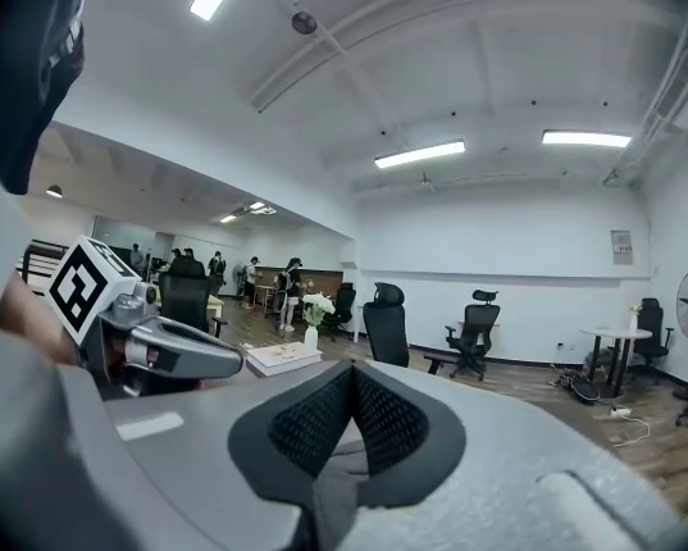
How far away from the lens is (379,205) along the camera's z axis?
152.89 inches

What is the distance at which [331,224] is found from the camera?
11.294ft

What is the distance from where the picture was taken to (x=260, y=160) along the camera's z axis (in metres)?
2.258

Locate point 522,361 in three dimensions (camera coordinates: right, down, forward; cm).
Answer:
(272.2, 138.4, 219.3)

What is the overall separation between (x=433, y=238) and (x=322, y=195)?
2126mm

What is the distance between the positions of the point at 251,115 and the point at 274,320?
3.965 m

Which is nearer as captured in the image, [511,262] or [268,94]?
[268,94]

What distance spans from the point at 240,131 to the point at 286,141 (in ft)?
2.494

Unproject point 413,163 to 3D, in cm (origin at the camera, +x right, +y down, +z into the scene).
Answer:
(117.2, -191.7, 288.9)

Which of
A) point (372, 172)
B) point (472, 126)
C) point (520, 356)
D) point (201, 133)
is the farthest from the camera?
point (372, 172)

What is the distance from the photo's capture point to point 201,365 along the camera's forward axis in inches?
5.48

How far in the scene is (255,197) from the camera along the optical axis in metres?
2.353

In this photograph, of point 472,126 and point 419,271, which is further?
point 419,271

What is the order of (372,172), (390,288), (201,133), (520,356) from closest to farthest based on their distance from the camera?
(390,288), (201,133), (520,356), (372,172)

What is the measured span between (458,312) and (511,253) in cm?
129.7

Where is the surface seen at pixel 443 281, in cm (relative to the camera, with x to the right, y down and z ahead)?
(171.1, 11.0, 308.0)

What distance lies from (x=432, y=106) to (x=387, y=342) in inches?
108.51

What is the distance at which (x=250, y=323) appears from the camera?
377.7 centimetres

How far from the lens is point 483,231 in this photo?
106.00 inches

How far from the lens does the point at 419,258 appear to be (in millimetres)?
3336

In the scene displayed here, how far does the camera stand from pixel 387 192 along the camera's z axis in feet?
12.162

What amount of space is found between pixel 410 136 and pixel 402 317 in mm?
2588

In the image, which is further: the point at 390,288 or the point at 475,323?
the point at 475,323
